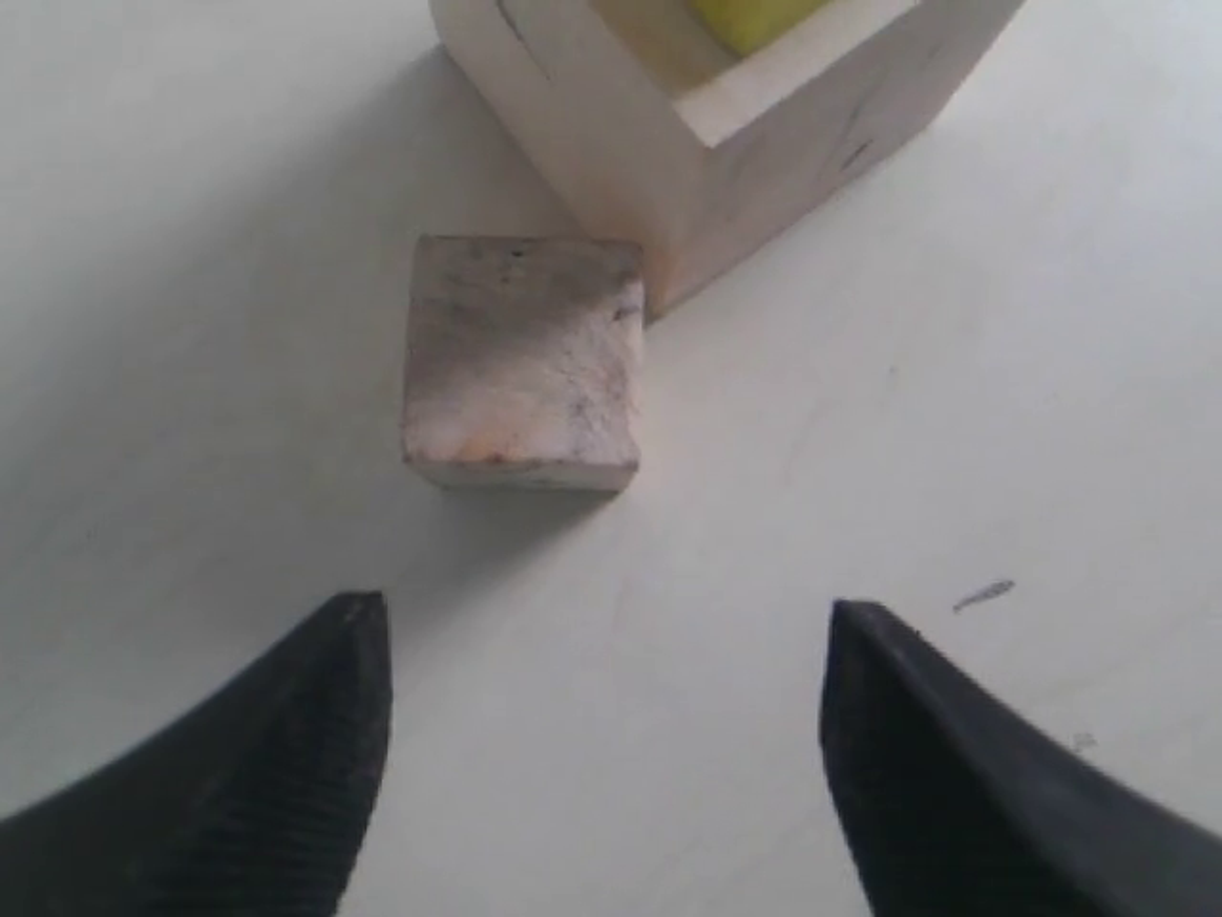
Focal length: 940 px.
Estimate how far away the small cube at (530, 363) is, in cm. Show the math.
Actual size ≈ 3.8 cm
Endpoints: (407, 360), (638, 366)
Apparent size = √((638 − 407)² + (366 − 360)²) = 231 px
Depth = focal length × actual size / apparent size = 940 × 3.8 / 231 = 15.5 cm
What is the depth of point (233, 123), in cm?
20.4
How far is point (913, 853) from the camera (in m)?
0.092
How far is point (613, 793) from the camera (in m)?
0.179
